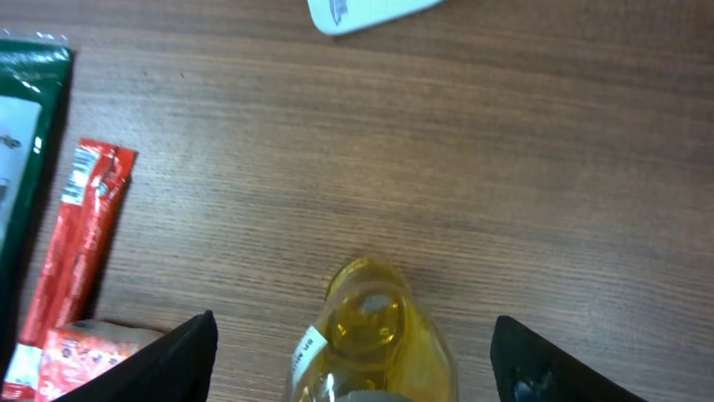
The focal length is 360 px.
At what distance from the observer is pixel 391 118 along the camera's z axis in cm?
22.0

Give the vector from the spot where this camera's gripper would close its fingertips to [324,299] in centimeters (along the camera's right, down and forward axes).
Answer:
(-1.7, 2.4, 11.8)

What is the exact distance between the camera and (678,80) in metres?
0.218

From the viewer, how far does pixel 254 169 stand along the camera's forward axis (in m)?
0.219

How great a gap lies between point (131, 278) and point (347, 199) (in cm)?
13.9

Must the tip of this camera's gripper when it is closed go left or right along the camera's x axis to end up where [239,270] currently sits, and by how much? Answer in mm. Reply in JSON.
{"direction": "left", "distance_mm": 68}

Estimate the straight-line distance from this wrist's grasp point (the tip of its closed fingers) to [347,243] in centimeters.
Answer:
12.0

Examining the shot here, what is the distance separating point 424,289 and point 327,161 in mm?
95

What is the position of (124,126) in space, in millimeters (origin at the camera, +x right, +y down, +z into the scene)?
(-142, -46, 223)

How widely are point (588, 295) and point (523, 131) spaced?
4.07 inches

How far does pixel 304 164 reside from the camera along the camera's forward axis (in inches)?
8.61

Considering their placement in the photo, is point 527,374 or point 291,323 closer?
point 527,374

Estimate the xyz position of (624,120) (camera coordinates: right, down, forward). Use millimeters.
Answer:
(164, -48, 217)

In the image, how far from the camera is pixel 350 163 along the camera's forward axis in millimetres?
218

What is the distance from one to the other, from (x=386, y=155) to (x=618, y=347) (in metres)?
0.175

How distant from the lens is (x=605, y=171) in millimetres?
215

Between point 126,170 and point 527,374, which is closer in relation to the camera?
point 527,374

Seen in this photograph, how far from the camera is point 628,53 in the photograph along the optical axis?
8.65 inches

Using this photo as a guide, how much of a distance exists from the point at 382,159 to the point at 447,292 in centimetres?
8.7

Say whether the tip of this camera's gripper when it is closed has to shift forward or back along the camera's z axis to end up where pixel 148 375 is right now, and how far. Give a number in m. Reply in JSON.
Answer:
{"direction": "back", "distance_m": 0.030}

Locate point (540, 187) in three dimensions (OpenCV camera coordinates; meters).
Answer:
(0.112, -0.008, 0.215)

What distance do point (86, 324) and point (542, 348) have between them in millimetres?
234

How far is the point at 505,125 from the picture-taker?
0.218m

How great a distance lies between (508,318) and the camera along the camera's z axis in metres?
0.088
